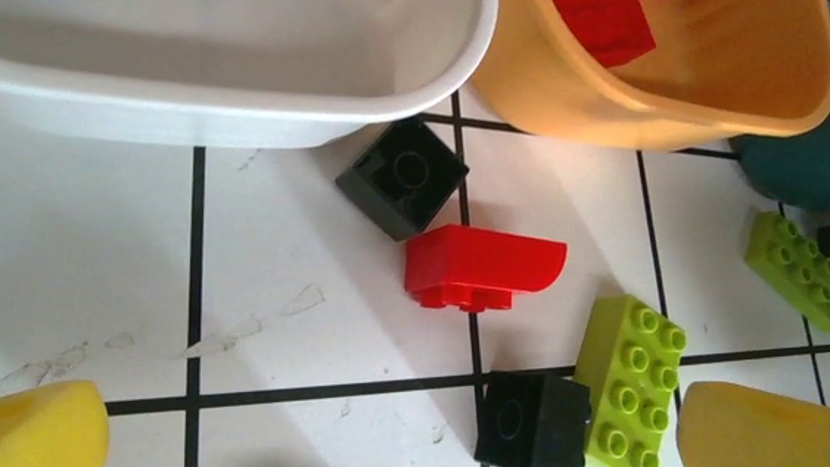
If image x increased to the left instead, would the x of the red lego @ (471, 268) minus the x of the lime-green lego @ (631, 348) be positive or negative?
Answer:
positive
Is there more horizontal room between the lime-green lego @ (631, 348) and the right edge of the photo than between it and the left edge?
Answer:
no
If I flick the white tray @ (183, 43) sideways toward whichever left-or-right border of the image is closest, does it go right or left?
Answer:
left
